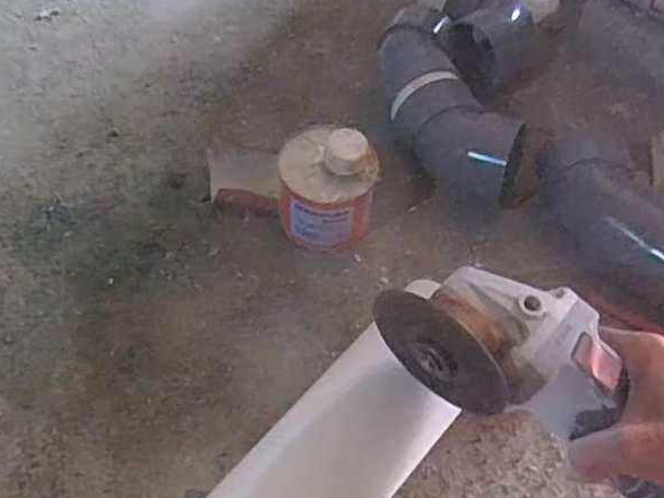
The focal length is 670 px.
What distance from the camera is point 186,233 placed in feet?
2.462

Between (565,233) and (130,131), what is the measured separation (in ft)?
1.754

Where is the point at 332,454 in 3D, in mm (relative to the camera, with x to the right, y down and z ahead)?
(0, 128, 418)

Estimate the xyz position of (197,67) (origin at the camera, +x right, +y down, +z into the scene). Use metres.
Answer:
(-0.187, -0.253, 0.938)

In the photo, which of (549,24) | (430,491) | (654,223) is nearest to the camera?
(430,491)

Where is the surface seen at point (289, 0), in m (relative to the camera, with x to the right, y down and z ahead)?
(-0.066, -0.384, 1.042)

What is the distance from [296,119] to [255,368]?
344 millimetres

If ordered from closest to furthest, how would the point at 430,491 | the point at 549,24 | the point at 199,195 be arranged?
the point at 430,491 < the point at 199,195 < the point at 549,24

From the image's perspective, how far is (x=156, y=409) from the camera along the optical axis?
0.631 metres

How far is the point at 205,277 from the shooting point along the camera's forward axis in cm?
71.9

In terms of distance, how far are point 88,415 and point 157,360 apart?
0.079 meters

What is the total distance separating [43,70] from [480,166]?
607 mm

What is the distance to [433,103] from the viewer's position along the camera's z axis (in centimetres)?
76.8

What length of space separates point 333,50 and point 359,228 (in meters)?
0.330

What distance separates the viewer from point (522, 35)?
857 millimetres

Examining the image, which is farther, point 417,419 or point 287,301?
point 287,301

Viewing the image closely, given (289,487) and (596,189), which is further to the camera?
(596,189)

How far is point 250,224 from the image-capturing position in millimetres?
761

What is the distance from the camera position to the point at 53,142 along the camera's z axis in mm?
841

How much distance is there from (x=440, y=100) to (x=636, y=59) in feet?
0.999

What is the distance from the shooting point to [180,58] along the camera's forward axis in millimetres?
953

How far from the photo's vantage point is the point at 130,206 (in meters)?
0.772

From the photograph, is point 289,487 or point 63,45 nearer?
point 289,487
